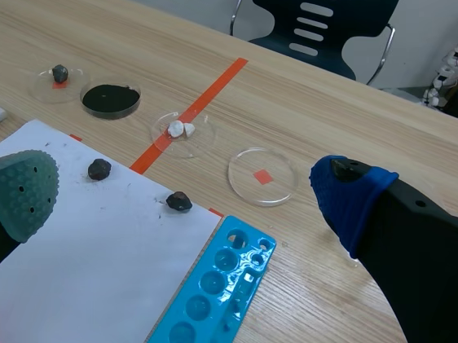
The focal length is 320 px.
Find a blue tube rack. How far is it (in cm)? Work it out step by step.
Position in the image: (213, 299)
Opposite edges: (184, 283), (242, 320)
Size in pixels = sqrt((242 - 184)^2 + (320 - 283)^2) = 69 px
Actual size: about 5.4 cm
Distance from the camera = focal length * actual size / size in pixels = 320 * 5.4 / 69 = 25.0 cm
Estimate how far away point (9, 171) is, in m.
0.09
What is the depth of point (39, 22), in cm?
61.5
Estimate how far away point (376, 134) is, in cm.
49.5
